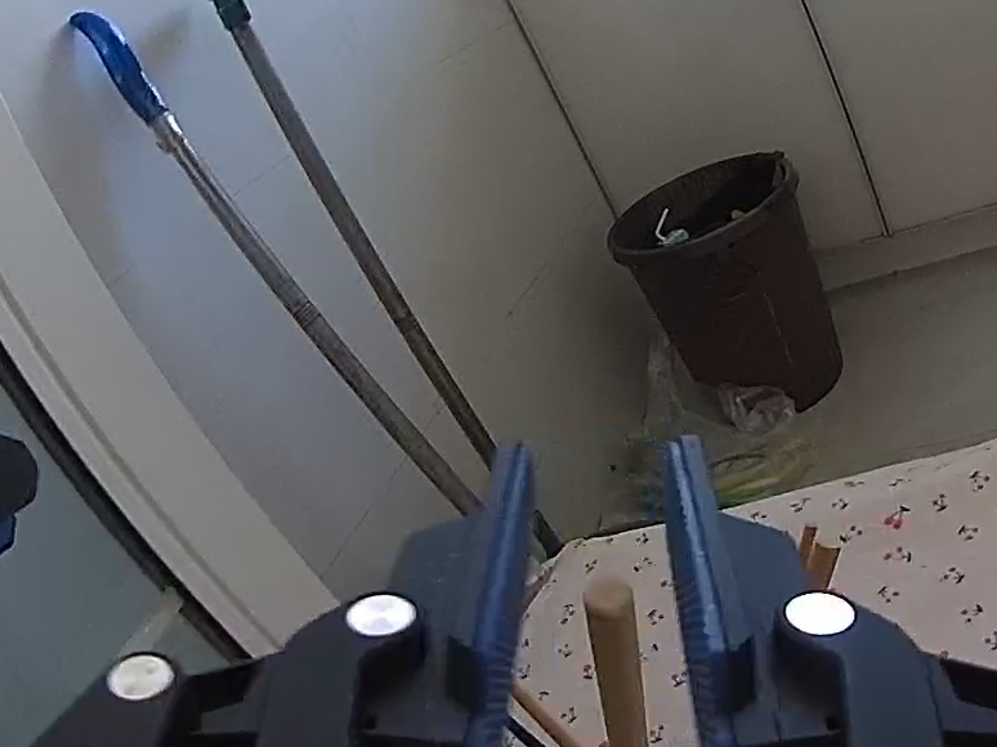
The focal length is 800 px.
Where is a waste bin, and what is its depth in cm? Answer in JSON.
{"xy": [718, 251], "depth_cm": 91.4}
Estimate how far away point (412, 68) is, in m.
0.910
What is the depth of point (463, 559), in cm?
9.4
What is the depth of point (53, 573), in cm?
33.2
